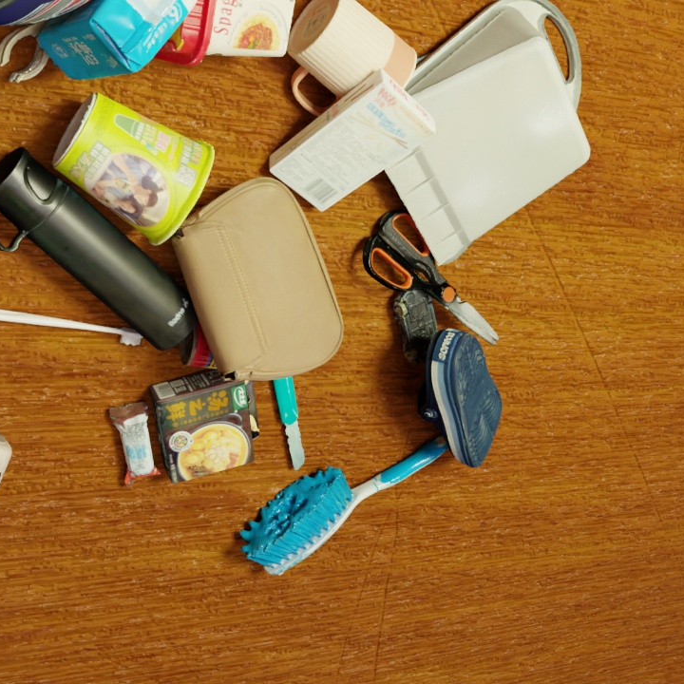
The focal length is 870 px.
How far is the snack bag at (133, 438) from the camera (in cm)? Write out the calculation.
Edge pixels: (127, 404), (142, 477)
Actual span across the line of sight: about 8.4 cm
Span in pixels = sqrt((142 - 127)^2 + (477 - 404)^2) = 75 px
Depth = focal length * actual span / span in pixels = 870 * 8.4 / 75 = 97.4 cm
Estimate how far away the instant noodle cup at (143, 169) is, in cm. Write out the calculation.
Edge pixels: (65, 130), (196, 202)
Actual span across the line of sight: about 14.1 cm
Span in pixels = sqrt((196 - 65)^2 + (202 - 130)^2) = 149 px
Depth = focal length * actual span / span in pixels = 870 * 14.1 / 149 = 82.3 cm
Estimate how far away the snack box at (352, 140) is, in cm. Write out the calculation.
Edge pixels: (294, 191), (411, 96)
Actual span across the line of sight: about 15.6 cm
Span in pixels = sqrt((411 - 294)^2 + (191 - 96)^2) = 151 px
Depth = focal length * actual span / span in pixels = 870 * 15.6 / 151 = 89.9 cm
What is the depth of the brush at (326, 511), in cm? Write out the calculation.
Edge pixels: (265, 570), (441, 437)
Actual span across the line of sight: about 28.5 cm
Span in pixels = sqrt((441 - 265)^2 + (570 - 437)^2) = 221 px
Depth = focal length * actual span / span in pixels = 870 * 28.5 / 221 = 112.2 cm
